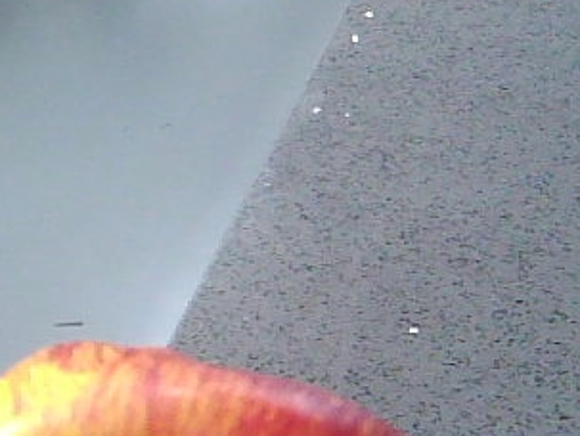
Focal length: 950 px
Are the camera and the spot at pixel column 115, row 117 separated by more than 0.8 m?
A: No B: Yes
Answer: B
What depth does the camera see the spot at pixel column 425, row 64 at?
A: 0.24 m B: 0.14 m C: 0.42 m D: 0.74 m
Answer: D
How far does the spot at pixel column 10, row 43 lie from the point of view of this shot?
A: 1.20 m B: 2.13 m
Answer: B
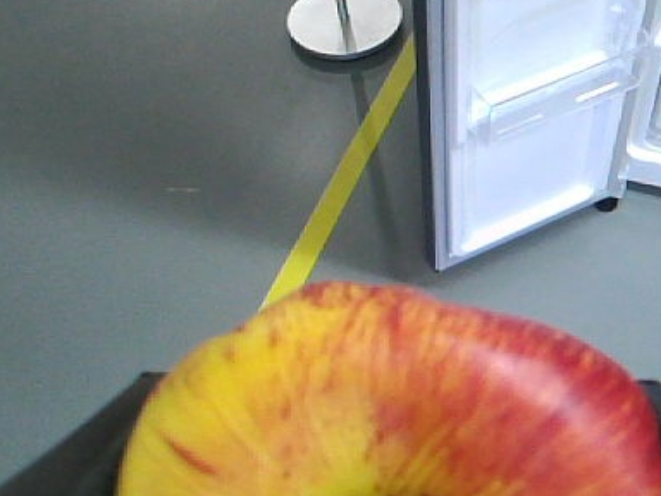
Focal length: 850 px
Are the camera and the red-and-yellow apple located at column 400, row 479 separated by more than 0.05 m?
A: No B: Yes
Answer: B
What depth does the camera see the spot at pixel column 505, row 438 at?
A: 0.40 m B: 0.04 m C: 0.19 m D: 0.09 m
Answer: D
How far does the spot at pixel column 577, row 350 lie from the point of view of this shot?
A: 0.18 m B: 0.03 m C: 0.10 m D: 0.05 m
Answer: C
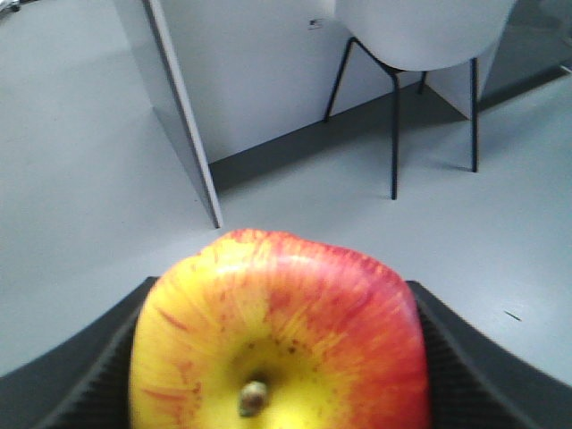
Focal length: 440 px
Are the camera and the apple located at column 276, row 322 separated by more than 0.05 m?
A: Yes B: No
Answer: A
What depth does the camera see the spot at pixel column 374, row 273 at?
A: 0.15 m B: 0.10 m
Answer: B
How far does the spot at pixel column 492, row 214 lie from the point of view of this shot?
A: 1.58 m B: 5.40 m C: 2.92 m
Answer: A
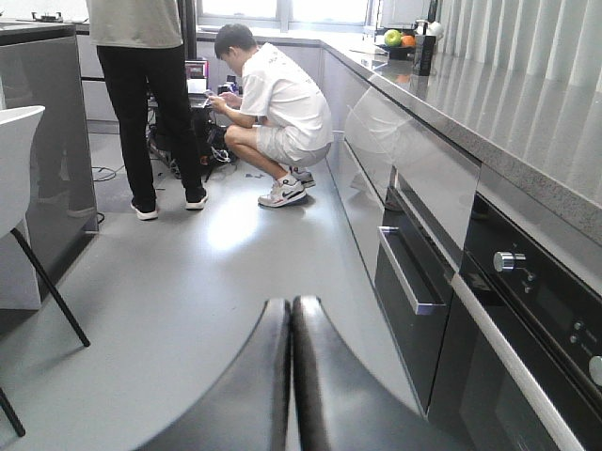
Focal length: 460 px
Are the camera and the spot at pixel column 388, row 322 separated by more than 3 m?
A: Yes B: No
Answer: B
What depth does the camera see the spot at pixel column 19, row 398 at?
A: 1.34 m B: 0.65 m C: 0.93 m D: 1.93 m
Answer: A
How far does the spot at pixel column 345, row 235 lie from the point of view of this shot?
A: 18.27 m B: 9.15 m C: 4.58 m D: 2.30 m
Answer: D
